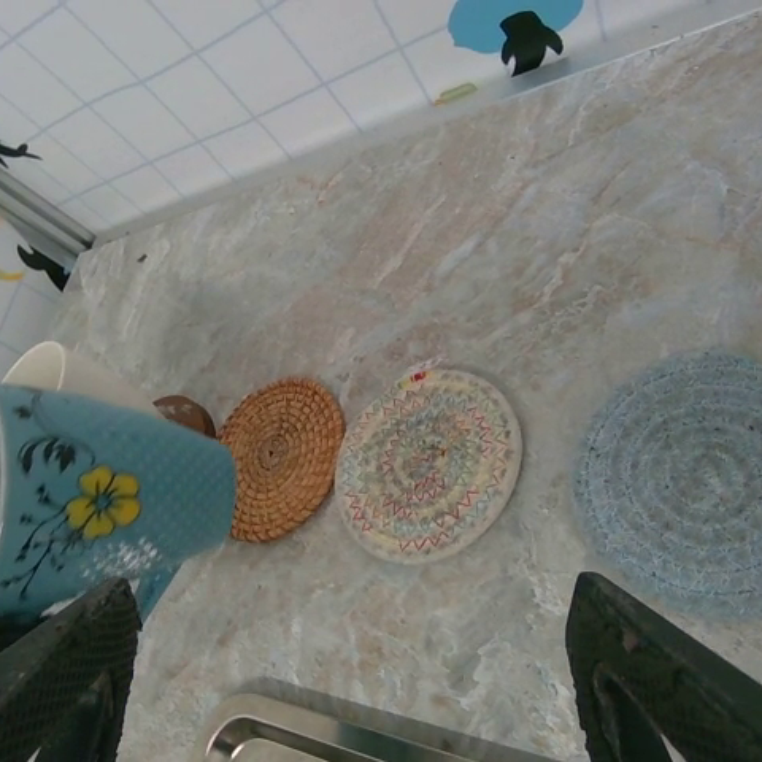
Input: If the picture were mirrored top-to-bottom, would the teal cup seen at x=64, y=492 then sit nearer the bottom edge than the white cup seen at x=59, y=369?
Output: No.
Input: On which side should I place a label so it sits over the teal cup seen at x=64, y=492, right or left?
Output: Left.
